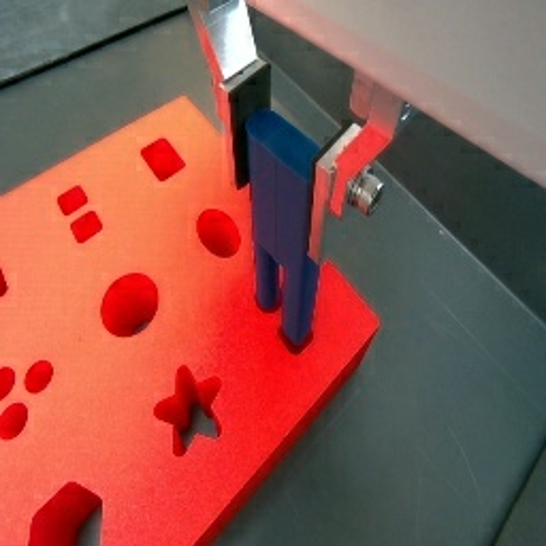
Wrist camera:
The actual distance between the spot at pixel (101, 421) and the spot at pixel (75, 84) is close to 334 mm.
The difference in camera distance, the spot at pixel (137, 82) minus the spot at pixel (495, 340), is 127 mm.
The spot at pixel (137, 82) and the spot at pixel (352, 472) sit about 381 mm from each other.
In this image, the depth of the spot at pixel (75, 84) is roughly 384 mm.
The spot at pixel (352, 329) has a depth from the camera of 208 mm.
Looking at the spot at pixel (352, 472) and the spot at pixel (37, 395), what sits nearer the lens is the spot at pixel (37, 395).
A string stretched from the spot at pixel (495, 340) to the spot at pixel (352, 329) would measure 141 mm.
